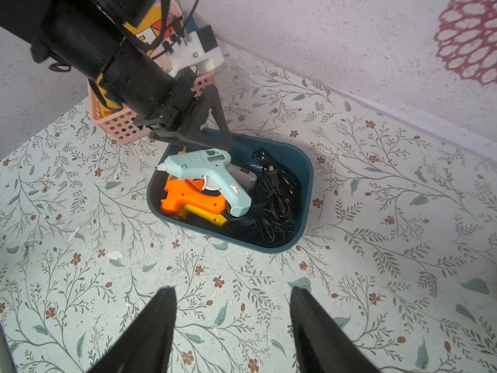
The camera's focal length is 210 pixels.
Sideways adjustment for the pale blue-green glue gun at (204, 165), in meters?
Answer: Looks like 0.042 meters to the left.
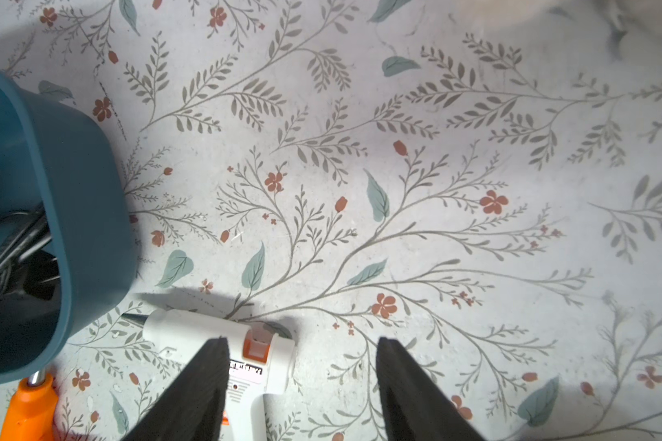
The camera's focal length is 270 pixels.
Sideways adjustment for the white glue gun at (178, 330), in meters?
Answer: Looks like 0.082 meters to the left.
